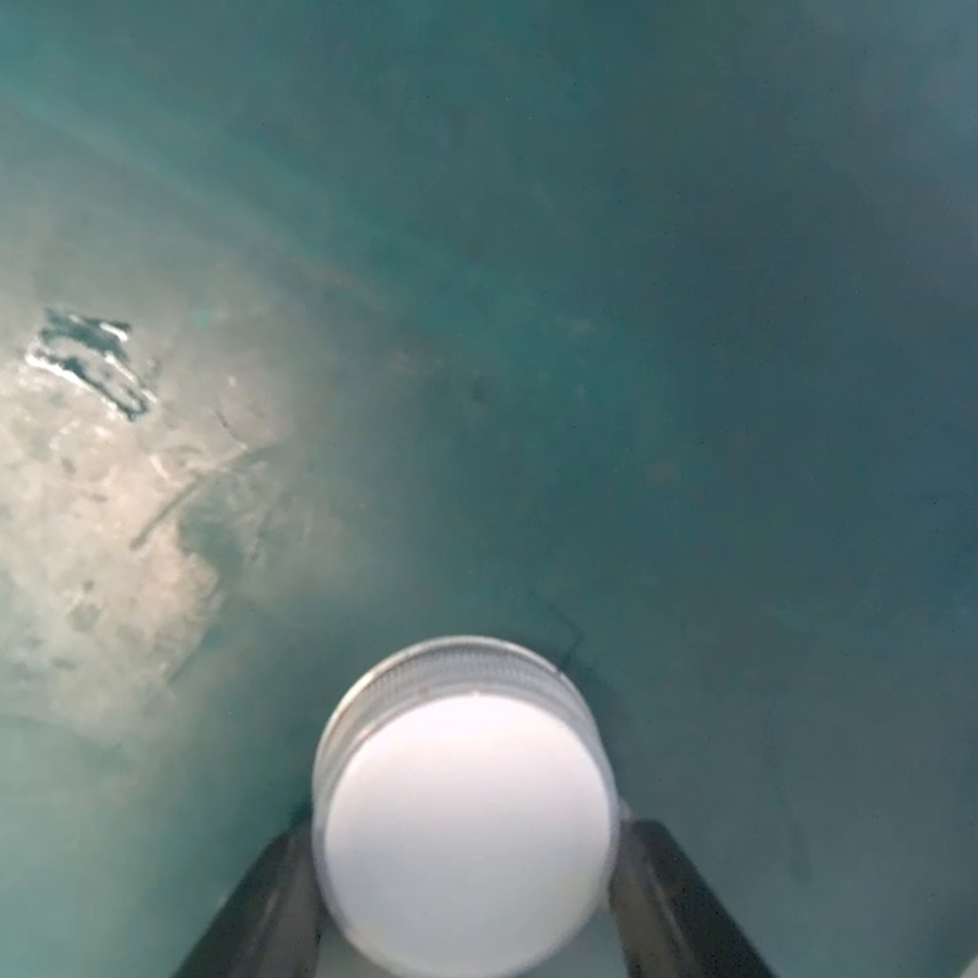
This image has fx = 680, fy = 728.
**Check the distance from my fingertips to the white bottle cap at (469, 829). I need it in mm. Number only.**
15

